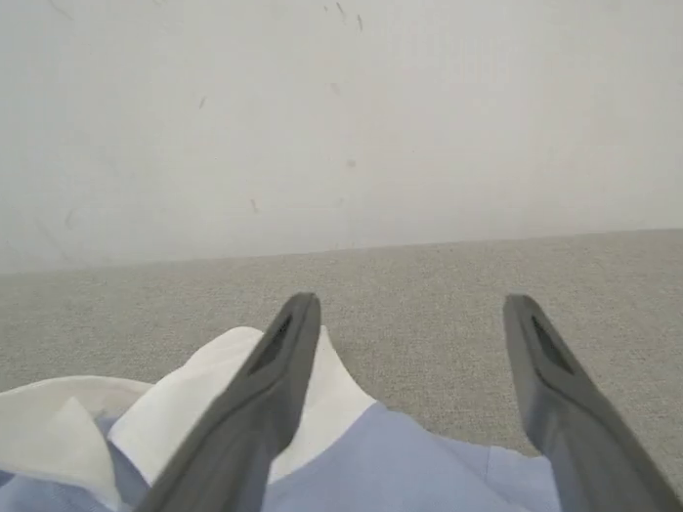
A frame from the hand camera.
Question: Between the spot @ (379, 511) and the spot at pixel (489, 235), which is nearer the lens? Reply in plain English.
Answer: Weighing the spot at pixel (489, 235) against the spot @ (379, 511) for camera distance, the nearer is the spot @ (379, 511).

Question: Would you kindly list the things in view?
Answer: Two gripper fingers, white and light blue cloth, a grey surface, a pale wall

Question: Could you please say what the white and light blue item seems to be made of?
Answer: It seems to be made of soft, thin fabric.

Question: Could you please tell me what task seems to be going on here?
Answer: The gripper seems to be getting ready to handle the item lying in front of it.

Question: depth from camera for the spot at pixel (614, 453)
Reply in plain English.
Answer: From where the picture was taken, the spot at pixel (614, 453) is about 0.061 m away.

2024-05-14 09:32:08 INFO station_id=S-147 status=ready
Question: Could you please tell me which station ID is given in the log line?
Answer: The station ID in the log line is S-147.

